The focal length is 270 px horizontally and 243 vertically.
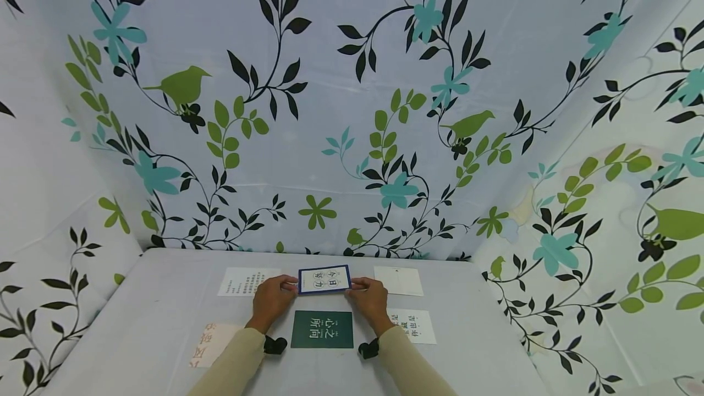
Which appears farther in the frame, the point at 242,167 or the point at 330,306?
the point at 330,306

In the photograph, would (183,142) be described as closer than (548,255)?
Yes

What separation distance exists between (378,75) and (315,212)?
399 mm

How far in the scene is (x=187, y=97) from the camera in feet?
1.591

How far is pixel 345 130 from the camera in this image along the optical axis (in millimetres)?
566

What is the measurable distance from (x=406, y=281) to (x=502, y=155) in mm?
470

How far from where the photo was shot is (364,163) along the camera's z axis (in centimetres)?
62.8

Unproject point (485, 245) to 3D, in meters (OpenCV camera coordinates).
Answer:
(0.422, 0.175, 0.872)

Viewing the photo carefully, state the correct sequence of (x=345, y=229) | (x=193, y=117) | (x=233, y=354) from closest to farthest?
(x=233, y=354), (x=193, y=117), (x=345, y=229)

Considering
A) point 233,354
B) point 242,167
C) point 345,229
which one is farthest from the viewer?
point 345,229

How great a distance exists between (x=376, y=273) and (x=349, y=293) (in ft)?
0.417

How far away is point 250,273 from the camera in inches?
28.46

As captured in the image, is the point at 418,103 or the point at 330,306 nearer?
the point at 418,103

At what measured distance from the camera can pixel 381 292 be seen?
647mm

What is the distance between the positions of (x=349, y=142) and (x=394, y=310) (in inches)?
20.02

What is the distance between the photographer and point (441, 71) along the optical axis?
0.507 metres

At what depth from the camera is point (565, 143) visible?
2.005 feet

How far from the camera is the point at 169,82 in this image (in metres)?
0.468

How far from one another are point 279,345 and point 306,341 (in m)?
0.081

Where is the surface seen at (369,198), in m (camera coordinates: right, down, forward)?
(0.033, 0.003, 0.703)

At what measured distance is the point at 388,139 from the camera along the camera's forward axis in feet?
1.953

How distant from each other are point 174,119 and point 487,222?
2.855 ft

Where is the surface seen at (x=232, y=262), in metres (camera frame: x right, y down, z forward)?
(-0.351, 0.204, 0.750)
